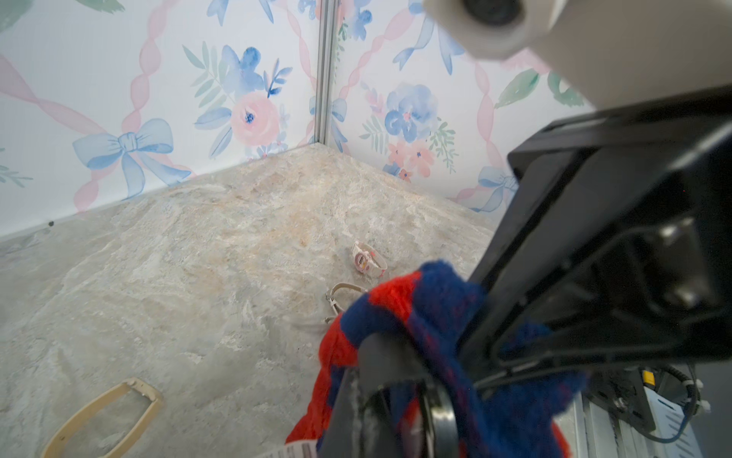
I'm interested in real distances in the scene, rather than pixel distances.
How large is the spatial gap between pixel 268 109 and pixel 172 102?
0.21m

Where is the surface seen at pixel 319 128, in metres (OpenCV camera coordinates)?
(-0.129, -0.306, 0.793)

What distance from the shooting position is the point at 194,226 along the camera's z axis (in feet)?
1.38

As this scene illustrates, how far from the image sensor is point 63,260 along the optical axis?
33.2cm

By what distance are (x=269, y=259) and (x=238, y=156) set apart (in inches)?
13.58

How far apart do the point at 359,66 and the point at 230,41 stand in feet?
1.04

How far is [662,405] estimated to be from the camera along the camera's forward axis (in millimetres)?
319

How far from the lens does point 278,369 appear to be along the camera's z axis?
276 millimetres

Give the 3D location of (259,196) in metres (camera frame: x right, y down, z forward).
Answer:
(-0.206, -0.070, 0.518)

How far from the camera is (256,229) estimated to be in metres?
0.44

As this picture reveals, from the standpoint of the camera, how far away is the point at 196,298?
0.32 metres

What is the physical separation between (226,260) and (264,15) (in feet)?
1.61

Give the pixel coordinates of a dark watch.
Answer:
[435, 413]

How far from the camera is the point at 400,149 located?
2.365 ft

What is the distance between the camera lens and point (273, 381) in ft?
0.87

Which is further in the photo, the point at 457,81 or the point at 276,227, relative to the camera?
the point at 457,81

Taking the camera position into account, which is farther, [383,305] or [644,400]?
[644,400]
